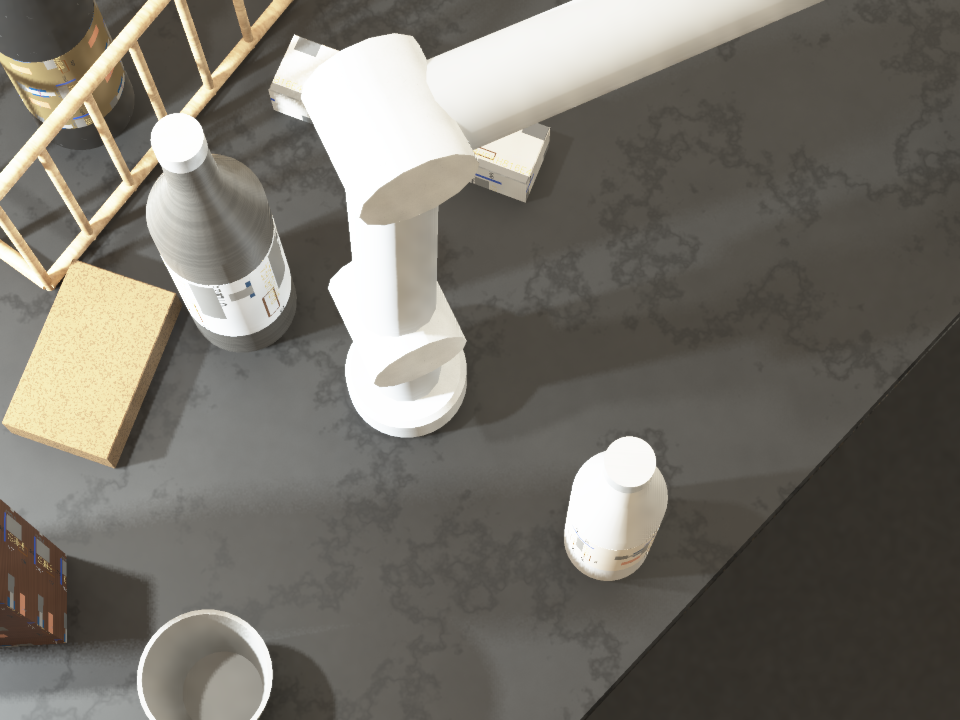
Q1. Are the camera and the bottle at 615,510 separated by more than 0.59 meters?
A1. Yes

Q2. Are the camera and the surface at 774,621 separated by more than 0.9 meters?
A2. Yes

Q3. Are the camera and the box at 93,363 separated by more than 0.6 meters?
A3. Yes

Q4. Are the camera and the surface at 339,0 separated by more than 3.3 meters?
A4. No

Q5. Are the camera and the cup at 205,669 separated by more than 0.54 meters?
A5. Yes

Q6. Are the camera and the surface at 627,327 separated by more than 3 meters?
A6. No

